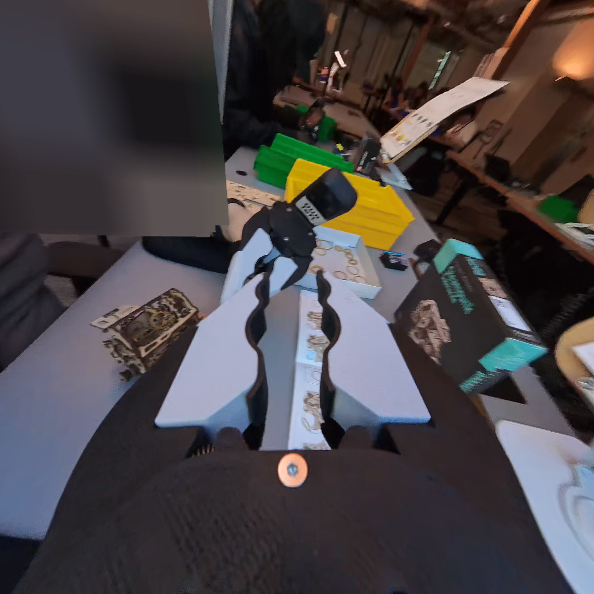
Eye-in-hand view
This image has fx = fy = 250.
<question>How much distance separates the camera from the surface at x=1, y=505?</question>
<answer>19.2cm</answer>
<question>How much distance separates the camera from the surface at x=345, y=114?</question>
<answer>210.4cm</answer>
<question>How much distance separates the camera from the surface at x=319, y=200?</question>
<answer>27.3cm</answer>
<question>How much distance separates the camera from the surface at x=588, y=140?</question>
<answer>461.4cm</answer>
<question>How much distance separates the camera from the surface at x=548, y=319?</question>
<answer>151.2cm</answer>
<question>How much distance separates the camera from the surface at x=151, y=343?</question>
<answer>24.7cm</answer>
